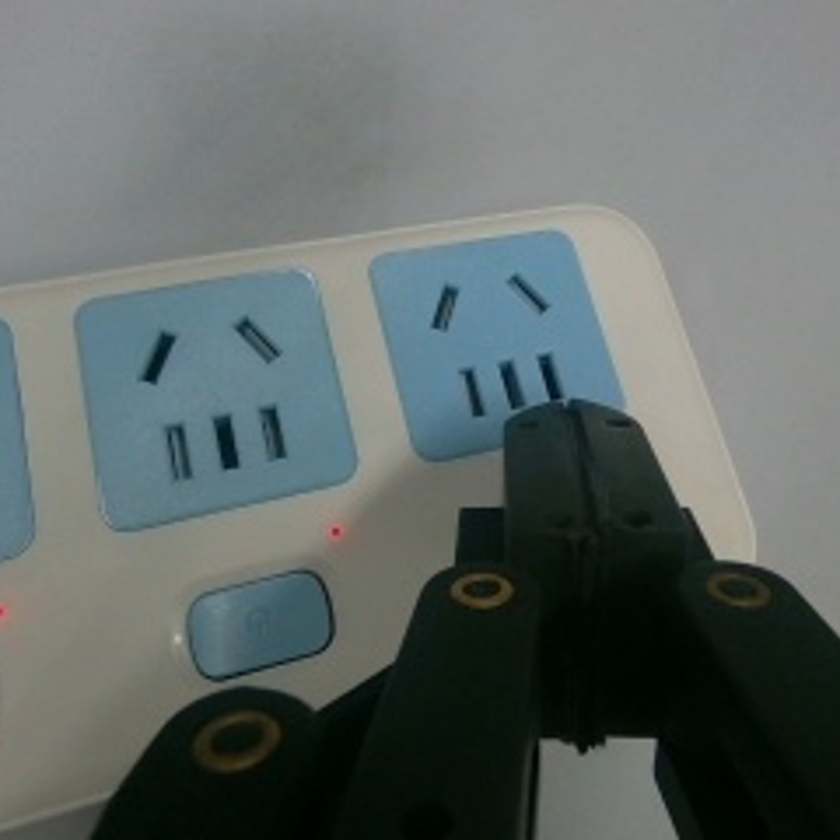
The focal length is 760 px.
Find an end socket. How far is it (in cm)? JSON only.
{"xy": [498, 344], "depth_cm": 11.8}
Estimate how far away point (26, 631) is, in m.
0.094
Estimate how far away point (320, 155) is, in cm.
15.7
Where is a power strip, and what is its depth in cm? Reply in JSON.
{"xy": [190, 526], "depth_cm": 10.1}
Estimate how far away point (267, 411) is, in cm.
10.8
